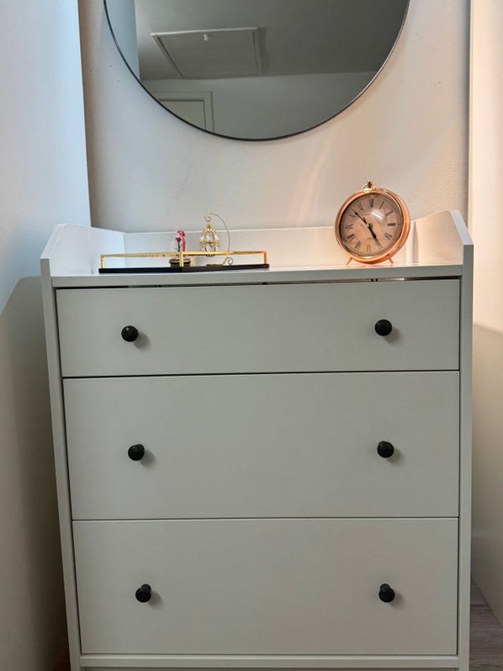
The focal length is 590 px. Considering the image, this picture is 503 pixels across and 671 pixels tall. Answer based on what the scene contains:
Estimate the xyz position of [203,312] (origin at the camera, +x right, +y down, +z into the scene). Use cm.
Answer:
(-9, -4, 106)

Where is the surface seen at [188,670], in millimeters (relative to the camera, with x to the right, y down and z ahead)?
(-125, 670, 1189)

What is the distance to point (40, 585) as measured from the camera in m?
1.22

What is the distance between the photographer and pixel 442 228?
3.75 ft

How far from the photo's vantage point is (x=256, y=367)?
3.52ft

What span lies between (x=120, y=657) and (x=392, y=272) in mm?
906

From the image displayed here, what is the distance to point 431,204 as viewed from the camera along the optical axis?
1.47 meters

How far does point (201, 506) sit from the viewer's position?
43.9 inches

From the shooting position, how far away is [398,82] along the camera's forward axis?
144 centimetres

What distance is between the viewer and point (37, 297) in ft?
4.11

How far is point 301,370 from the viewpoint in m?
1.07

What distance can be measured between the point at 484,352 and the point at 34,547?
1084 mm

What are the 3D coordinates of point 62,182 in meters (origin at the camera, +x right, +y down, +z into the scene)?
(-0.43, -0.35, 1.35)

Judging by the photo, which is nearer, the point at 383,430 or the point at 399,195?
the point at 383,430

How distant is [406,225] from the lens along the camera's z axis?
49.6 inches

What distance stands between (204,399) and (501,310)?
2.25ft

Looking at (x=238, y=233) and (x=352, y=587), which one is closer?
(x=352, y=587)

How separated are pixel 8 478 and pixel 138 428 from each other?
0.25 m

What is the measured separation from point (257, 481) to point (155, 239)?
0.69 metres

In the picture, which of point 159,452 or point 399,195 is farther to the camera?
point 399,195

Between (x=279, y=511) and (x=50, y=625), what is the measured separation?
584mm
